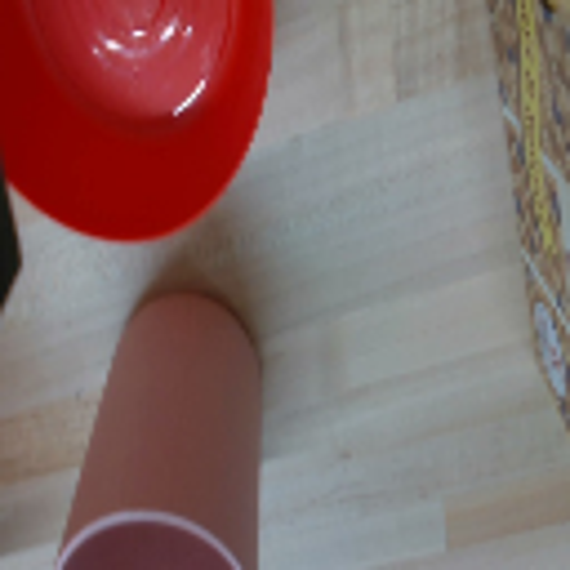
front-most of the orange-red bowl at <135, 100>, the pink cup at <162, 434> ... the pink cup
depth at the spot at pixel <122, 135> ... 225 millimeters
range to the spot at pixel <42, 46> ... 216 millimeters
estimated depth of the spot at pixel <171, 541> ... 252 millimeters
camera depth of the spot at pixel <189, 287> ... 253 millimeters
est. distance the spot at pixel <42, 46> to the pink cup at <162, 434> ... 122 millimeters
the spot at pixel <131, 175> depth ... 218 millimeters
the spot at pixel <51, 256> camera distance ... 246 millimeters
